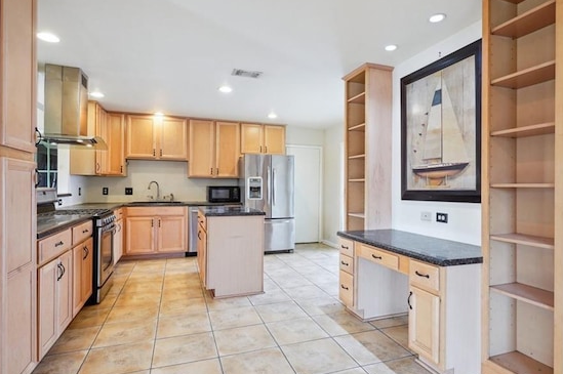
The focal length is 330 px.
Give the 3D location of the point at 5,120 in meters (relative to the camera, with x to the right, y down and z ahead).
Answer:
(-1.37, -0.33, 1.68)

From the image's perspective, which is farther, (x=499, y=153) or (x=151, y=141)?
(x=151, y=141)

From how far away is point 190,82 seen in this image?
391 cm

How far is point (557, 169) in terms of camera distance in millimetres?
1583

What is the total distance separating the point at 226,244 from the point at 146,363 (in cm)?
147

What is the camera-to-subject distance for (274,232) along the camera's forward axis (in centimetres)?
575

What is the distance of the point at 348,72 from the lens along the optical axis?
349 centimetres

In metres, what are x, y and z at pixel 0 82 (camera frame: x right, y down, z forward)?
(-1.36, -0.51, 1.65)

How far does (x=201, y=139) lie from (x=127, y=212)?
1.72 metres

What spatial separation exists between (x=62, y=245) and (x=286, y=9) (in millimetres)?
2403

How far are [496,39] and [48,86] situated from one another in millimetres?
3947

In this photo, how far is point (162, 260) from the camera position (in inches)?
210

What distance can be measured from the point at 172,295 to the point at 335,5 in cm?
322

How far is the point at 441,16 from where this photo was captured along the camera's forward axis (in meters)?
2.31

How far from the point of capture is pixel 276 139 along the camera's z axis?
20.7ft

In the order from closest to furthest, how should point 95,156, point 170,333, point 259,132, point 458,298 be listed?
point 458,298 → point 170,333 → point 95,156 → point 259,132

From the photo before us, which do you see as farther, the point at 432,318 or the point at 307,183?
the point at 307,183

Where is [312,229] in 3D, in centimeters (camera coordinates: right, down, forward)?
(65, 88, 681)

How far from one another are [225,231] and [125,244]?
2514mm

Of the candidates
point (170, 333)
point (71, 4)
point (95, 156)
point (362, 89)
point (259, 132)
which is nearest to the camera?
point (71, 4)

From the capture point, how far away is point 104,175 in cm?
543

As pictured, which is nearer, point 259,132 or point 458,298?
point 458,298

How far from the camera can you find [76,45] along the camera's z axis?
293 centimetres
